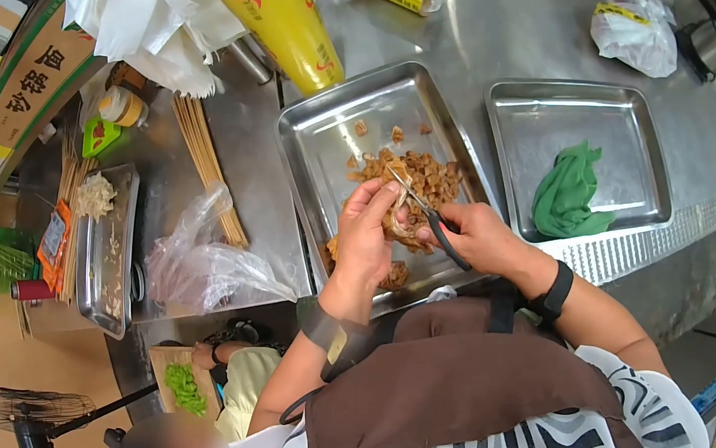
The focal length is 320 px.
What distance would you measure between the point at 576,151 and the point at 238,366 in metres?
0.791

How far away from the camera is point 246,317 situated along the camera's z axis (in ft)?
4.285

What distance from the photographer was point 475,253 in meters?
0.317

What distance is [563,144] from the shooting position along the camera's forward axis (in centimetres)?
47.4

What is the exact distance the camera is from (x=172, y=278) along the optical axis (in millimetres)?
484

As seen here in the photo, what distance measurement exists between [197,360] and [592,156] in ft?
3.889

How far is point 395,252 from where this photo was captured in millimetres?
511

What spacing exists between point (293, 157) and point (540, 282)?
0.431 meters

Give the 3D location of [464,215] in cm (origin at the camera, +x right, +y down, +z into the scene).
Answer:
(11.7, -1.0, 33.4)

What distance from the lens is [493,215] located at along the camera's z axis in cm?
33.1

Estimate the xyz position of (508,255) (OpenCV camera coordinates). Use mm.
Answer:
(159, 32, 305)

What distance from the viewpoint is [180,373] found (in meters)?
0.990

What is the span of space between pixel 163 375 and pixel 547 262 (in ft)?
4.348

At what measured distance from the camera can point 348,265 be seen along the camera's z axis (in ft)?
1.069

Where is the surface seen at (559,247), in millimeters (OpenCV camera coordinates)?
(930, 96, 1239)

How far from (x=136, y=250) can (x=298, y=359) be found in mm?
535

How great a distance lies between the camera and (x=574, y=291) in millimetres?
277
